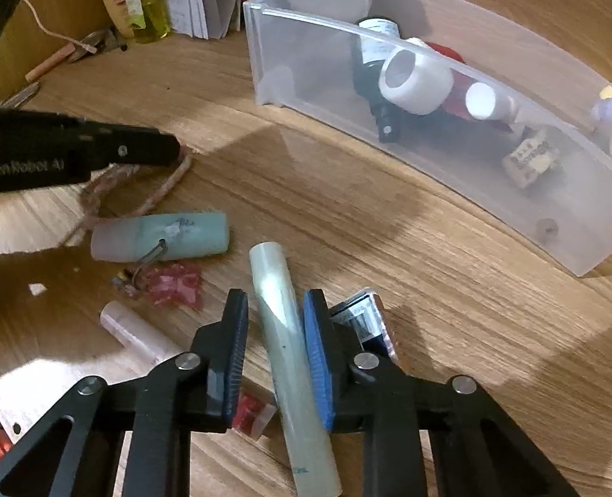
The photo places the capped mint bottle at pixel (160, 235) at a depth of 5.5 in.
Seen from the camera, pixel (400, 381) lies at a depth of 2.8 in.
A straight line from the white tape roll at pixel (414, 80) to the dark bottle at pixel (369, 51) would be 1.0 in long.
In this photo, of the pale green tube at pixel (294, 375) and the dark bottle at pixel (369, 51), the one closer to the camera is the pale green tube.
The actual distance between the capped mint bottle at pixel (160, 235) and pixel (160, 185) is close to 1.9 in.
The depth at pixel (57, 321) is 5.0 in.
